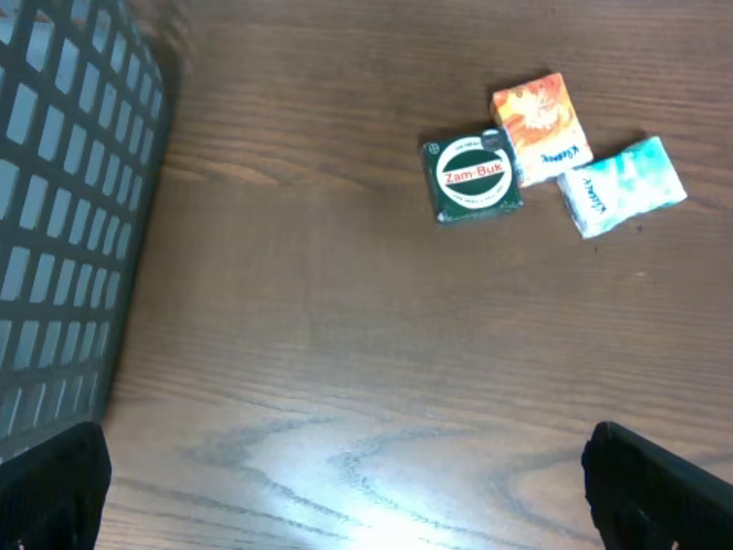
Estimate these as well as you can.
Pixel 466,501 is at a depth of 14.6 inches.
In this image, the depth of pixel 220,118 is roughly 16.2 inches.
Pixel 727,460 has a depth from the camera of 14.7 inches.
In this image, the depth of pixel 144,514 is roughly 14.7 inches.
